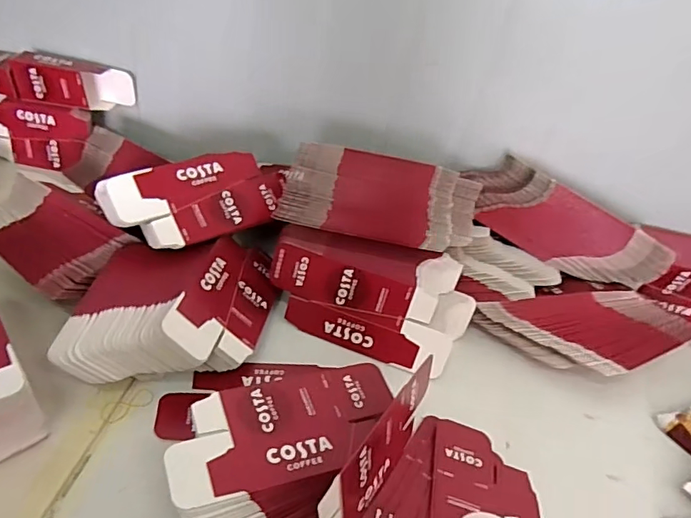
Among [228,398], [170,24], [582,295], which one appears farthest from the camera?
[170,24]

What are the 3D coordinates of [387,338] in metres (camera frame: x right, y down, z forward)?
(0.045, 0.091, 0.559)

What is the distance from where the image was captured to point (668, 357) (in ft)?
2.19

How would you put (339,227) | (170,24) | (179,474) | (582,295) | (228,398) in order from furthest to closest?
1. (170,24)
2. (582,295)
3. (339,227)
4. (228,398)
5. (179,474)

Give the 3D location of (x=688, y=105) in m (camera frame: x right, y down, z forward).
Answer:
(0.460, -0.204, 0.750)

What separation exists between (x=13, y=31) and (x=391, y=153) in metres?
0.60

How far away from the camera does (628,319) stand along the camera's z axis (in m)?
0.62

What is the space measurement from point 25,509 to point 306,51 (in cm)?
62.7

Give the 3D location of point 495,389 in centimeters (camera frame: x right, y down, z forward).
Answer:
(16.4, 14.7, 56.3)

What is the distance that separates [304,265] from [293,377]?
14.5 cm

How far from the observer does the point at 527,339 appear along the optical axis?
59.9 cm

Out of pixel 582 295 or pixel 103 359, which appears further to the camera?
pixel 582 295

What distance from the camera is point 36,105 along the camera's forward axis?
0.71m

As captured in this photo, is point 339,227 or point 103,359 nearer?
point 103,359

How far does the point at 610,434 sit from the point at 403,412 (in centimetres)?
25.0

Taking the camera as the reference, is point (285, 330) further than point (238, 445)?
Yes

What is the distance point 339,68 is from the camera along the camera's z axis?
70.0cm

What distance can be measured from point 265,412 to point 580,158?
0.57 m

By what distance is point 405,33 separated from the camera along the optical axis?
0.66m

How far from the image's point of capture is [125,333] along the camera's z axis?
46.3 cm

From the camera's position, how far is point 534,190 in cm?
64.1

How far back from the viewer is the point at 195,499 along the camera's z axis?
0.36 m

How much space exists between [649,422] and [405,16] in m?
0.55
